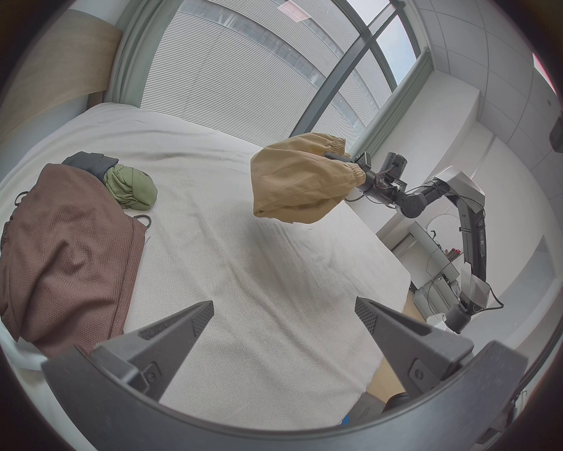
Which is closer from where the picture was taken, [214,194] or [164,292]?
[164,292]

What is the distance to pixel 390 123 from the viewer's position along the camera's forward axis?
4.868 feet

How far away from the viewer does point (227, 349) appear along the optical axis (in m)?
0.167

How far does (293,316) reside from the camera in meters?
0.263

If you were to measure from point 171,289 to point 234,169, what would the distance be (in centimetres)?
49.7

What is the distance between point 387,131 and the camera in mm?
1565

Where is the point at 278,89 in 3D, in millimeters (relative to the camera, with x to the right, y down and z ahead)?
(-27, -1162, 1023)

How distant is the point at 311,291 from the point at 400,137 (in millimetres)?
2360

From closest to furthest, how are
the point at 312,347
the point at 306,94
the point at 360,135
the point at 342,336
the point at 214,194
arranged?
the point at 312,347
the point at 342,336
the point at 214,194
the point at 306,94
the point at 360,135

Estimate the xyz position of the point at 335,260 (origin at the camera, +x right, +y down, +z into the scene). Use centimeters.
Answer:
(18.1, 11.6, 48.5)

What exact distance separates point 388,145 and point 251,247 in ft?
7.648

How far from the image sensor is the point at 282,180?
0.266 m

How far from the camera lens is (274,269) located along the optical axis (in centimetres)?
32.5

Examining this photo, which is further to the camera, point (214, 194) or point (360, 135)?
point (360, 135)

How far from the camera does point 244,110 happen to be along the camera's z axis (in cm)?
104.3

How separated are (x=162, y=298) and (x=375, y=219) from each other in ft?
7.251

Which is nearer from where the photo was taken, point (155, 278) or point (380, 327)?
point (380, 327)

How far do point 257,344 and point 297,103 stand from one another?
1.671 m

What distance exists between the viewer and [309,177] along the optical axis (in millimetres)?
251

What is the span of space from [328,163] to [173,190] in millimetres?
355

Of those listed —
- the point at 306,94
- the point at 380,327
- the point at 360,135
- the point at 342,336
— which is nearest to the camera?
the point at 380,327

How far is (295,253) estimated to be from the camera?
40.6 cm

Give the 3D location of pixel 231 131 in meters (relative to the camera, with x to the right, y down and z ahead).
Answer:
(-0.426, -0.793, 1.126)
